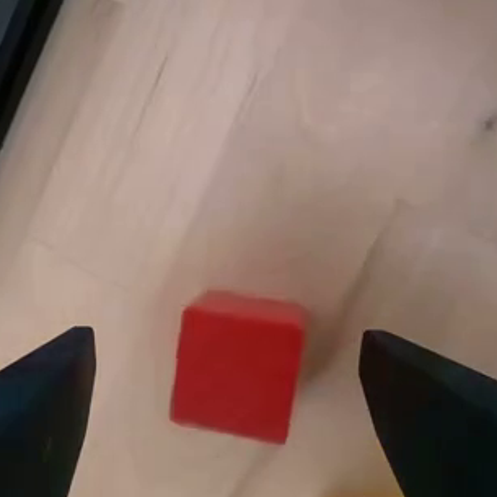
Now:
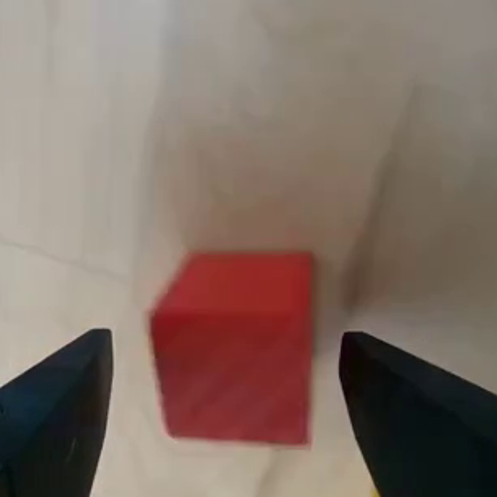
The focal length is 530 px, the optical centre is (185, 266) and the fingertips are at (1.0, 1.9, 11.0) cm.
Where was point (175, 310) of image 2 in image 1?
[197, 322]
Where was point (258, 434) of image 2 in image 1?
[248, 429]
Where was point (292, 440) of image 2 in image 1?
[274, 439]
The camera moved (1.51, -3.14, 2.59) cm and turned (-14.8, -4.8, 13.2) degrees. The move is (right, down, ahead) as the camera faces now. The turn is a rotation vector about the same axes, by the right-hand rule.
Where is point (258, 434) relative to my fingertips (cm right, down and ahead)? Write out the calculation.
In image 1: (248, 429)
Lens distortion: small
Corrected for the turn = (248, 429) rotated by (14.8, 4.8, -13.2) degrees = (309, 267)
Shift in y = 267 - 434 = -167 px
Pixels from centre = 267 - 266 = 1 px
Depth = (focal length × move down - pixels from centre × move ahead) / shift = (530 × (-3.14) - 1 × 2.59) / (-167) = (-1664.2 - 2.59) / (-167) = -1666.79 / (-167) = 10.0 cm
Right of the camera = (x - centre x) × depth / focal length = (258 - 185) × 10.0 / 530 = 1.4 cm
Down from the camera = (y - centre y) × depth / focal length = (434 - 266) × 10.0 / 530 = 3.2 cm
Offset = (right, down, depth) - fingertips = (1.4, 3.2, 10.0) - (1.0, 1.9, 11.0) = (0.4, 1.3, -1.0) cm
Is that point where the fingertips would close? yes
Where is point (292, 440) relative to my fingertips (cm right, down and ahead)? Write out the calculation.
In image 1: (274, 439)
Lens distortion: small
Corrected for the turn = (274, 439) rotated by (14.8, 4.8, -13.2) degrees = (336, 270)
Shift in y = 270 - 440 = -170 px
Pixels from centre = 270 - 266 = 4 px
Depth = (focal length × move down - pixels from centre × move ahead) / shift = (530 × (-3.14) - 4 × 2.59) / (-170) = (-1664.2 - 10.36) / (-170) = -1674.56 / (-170) = 9.9 cm
Right of the camera = (x - centre x) × depth / focal length = (292 - 185) × 9.9 / 530 = 2.0 cm
Down from the camera = (y - centre y) × depth / focal length = (440 - 266) × 9.9 / 530 = 3.3 cm
Offset = (right, down, depth) - fingertips = (2.0, 3.3, 9.9) - (1.0, 1.9, 11.0) = (1.0, 1.4, -1.1) cm
Is that point where the fingertips would close? yes
